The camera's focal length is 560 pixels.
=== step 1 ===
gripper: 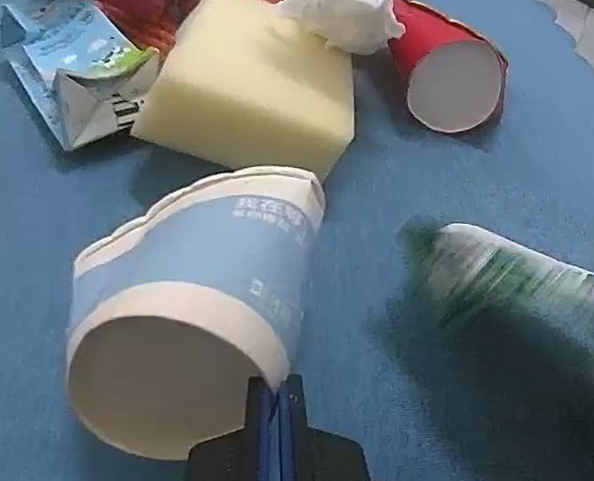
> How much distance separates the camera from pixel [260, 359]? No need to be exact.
11 cm
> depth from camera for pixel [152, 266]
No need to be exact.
12 cm
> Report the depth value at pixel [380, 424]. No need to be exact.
16 cm
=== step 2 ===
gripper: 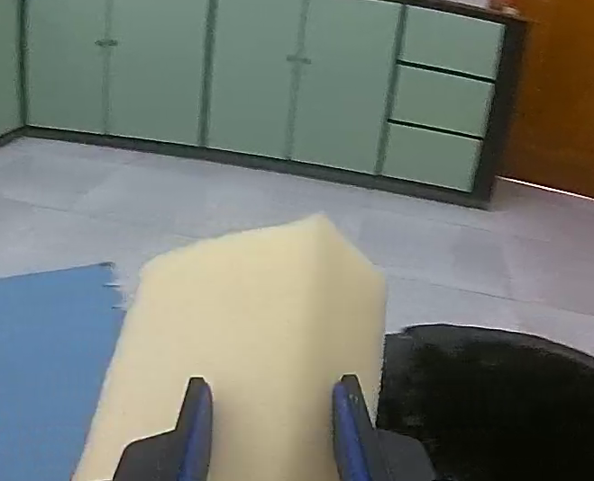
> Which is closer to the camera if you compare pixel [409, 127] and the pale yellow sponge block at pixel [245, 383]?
the pale yellow sponge block at pixel [245, 383]
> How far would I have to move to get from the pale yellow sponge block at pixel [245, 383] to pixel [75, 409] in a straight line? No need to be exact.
25 cm
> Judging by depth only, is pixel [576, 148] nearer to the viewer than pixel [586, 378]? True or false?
false
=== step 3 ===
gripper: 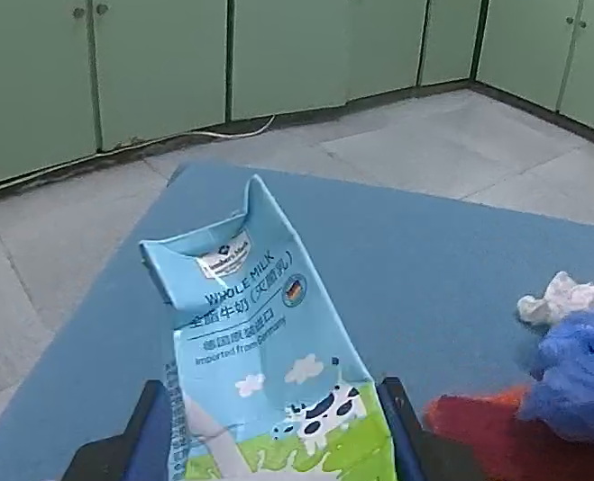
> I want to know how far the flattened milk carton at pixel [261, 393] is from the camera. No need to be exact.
12 cm
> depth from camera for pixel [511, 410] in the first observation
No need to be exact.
17 cm
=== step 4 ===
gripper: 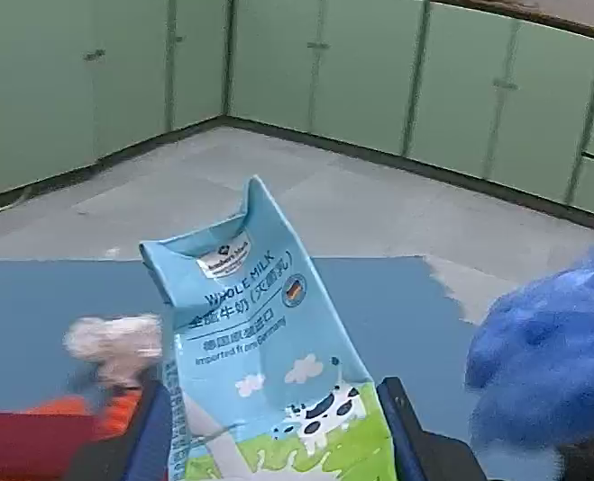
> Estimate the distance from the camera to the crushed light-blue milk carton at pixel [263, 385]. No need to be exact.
12 cm
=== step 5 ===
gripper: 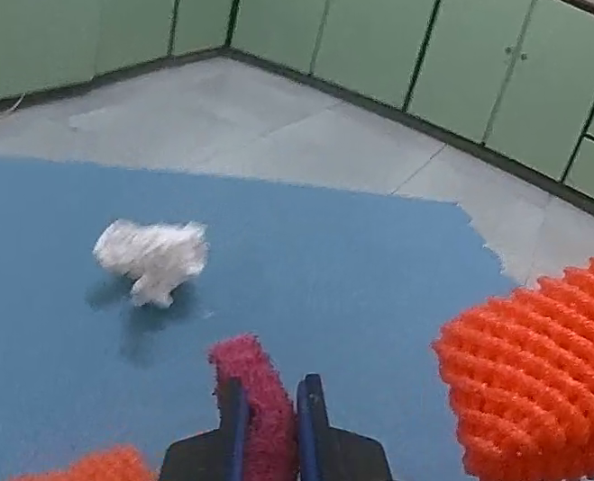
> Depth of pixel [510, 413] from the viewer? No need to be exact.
15 cm
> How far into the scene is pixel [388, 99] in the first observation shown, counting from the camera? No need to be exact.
28 cm
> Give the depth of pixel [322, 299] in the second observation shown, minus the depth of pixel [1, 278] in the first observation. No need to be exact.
-5 cm
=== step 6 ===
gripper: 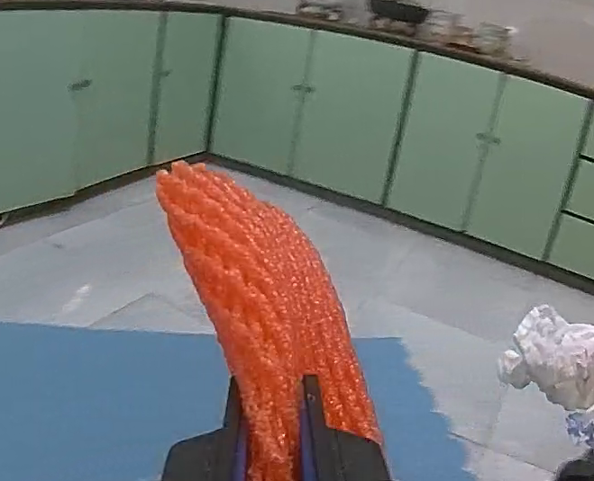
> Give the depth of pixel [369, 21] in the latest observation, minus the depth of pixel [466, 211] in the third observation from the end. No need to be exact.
41 cm
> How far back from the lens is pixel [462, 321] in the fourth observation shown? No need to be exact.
46 cm
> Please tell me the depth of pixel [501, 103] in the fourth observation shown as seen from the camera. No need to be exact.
199 cm
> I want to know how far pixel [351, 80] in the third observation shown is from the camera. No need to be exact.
193 cm
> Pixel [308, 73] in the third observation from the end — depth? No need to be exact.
235 cm
